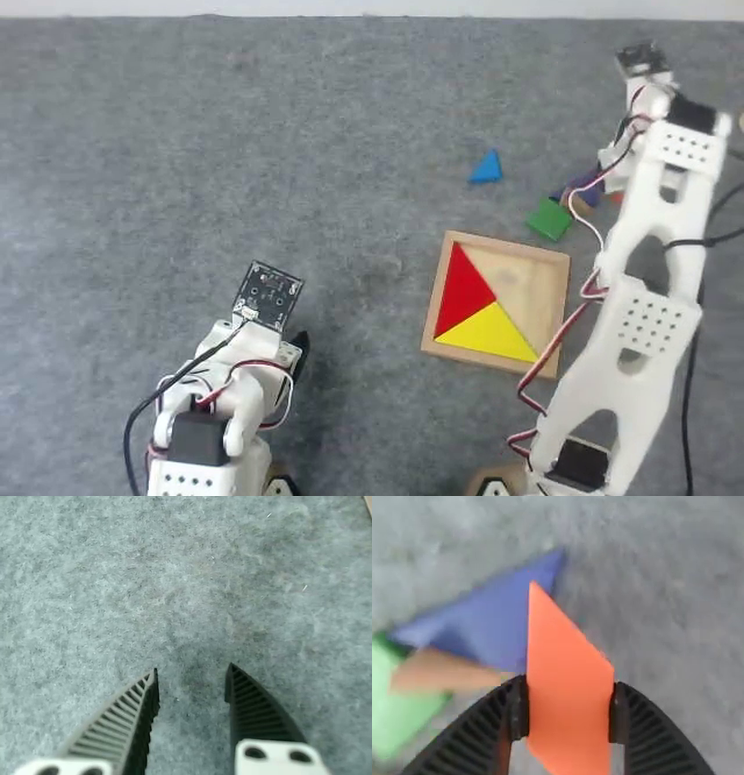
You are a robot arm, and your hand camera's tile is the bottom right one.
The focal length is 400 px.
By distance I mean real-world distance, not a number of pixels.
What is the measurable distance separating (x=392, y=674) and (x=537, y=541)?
7.2 centimetres

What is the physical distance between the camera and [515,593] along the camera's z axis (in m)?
0.149

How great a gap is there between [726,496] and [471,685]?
11.9 centimetres

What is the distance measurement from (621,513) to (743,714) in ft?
0.332

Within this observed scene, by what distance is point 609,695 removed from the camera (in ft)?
0.393

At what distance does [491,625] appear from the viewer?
0.151m

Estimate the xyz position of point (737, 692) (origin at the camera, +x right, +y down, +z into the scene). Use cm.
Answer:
(7.7, 2.5, 16.9)

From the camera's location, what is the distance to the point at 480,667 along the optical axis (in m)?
0.154

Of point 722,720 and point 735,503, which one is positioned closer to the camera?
point 735,503

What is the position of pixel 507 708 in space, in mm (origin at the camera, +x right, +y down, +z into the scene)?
(-14, 20, 110)

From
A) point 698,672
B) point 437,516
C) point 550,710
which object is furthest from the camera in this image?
point 698,672

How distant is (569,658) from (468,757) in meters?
0.042

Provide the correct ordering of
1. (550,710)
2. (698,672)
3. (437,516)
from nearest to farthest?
(550,710) → (437,516) → (698,672)

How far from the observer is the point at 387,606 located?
152mm

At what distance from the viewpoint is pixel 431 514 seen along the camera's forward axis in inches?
5.66

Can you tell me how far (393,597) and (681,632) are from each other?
0.112m

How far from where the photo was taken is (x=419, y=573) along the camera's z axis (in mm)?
149

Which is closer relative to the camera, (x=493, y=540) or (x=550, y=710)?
(x=550, y=710)

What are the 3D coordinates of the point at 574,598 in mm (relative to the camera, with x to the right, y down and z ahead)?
(7, -14, 154)

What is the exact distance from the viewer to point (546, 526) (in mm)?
146

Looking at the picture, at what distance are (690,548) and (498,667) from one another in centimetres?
8.7

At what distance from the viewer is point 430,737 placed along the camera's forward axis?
168 mm

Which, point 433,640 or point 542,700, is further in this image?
point 433,640
